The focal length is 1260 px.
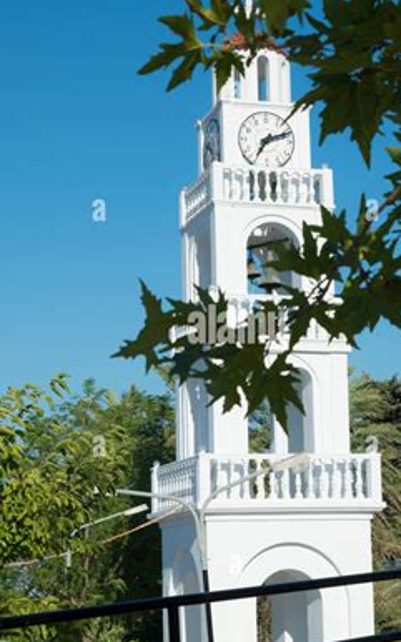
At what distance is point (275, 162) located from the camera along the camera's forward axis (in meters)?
29.4

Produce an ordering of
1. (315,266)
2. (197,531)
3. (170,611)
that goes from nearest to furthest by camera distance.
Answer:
1. (315,266)
2. (170,611)
3. (197,531)

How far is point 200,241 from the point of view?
99.9ft

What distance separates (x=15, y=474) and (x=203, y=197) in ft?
52.7

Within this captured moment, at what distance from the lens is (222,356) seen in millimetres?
3335

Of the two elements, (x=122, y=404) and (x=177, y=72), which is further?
(x=122, y=404)

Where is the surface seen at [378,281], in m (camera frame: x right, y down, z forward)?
(0.49, -0.11, 3.46)

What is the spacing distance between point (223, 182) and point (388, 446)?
2699 cm

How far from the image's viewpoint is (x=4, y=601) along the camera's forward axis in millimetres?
15207

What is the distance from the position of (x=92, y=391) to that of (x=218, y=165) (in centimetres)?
2381

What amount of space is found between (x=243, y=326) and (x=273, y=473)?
24.9 m

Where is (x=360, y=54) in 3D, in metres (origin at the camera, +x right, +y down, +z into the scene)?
(0.44, -0.73, 3.47)

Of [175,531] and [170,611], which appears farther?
[175,531]

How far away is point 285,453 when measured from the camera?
28779 mm

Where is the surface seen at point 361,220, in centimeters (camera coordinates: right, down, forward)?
(45, -28, 351)

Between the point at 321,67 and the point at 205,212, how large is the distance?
1027 inches

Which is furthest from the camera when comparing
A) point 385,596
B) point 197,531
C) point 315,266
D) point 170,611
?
point 385,596

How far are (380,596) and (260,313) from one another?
137 ft

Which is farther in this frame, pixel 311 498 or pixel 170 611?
pixel 311 498

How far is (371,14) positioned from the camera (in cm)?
355

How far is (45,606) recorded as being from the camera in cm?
1626

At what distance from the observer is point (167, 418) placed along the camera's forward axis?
50847 millimetres

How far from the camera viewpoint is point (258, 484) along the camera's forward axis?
91.7 ft
